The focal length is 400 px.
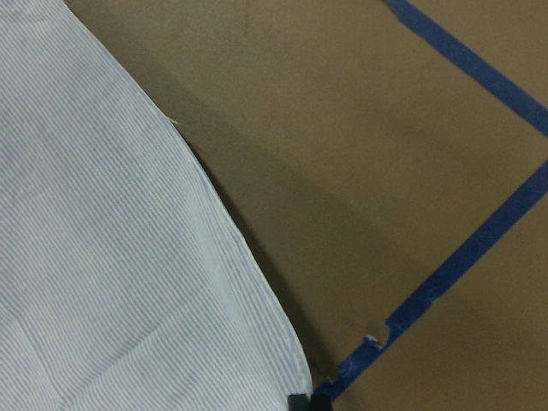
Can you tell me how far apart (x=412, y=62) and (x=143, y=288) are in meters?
0.189

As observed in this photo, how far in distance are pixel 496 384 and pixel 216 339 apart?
0.137 meters

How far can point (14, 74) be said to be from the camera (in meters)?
0.253

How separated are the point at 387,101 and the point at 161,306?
164 mm

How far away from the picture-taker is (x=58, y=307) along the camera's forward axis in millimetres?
234

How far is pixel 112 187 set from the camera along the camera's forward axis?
0.767 feet

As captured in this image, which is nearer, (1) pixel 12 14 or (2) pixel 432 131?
(2) pixel 432 131

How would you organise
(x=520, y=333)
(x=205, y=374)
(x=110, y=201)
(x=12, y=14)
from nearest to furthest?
(x=520, y=333), (x=205, y=374), (x=110, y=201), (x=12, y=14)

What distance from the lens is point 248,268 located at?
20.2cm

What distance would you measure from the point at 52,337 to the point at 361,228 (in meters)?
0.190

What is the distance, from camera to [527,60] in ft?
0.618

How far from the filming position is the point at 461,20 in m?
0.197

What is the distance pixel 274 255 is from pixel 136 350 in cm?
9.5

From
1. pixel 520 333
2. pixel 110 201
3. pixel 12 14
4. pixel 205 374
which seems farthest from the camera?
pixel 12 14

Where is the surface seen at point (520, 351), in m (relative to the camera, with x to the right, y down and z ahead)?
(0.113, 0.068, 0.182)

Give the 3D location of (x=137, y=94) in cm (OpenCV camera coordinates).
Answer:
(-8.2, -6.5, 23.5)

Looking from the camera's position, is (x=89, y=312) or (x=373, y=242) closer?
(x=373, y=242)

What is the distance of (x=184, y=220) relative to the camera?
0.222m

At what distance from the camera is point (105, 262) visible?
0.230 meters

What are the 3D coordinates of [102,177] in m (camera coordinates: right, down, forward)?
(-0.103, -0.016, 0.236)

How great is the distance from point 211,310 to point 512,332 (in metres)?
0.147

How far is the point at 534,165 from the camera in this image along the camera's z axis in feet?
0.607

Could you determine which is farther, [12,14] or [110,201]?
[12,14]
